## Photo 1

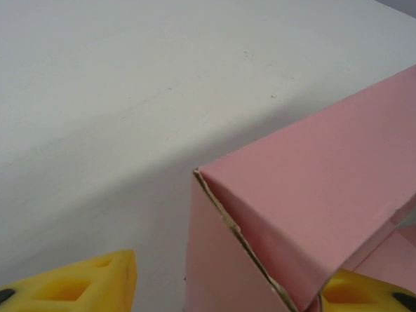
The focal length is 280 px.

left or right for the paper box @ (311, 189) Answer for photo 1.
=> My answer: right.
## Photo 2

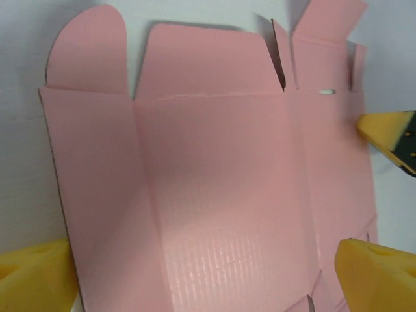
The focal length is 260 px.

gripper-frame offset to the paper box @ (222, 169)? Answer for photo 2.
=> You'd move 0.6 centimeters right, 0.1 centimeters up and 5.8 centimeters forward.
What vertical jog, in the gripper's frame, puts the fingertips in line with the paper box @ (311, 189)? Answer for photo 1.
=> Approximately 3.5 centimeters up.
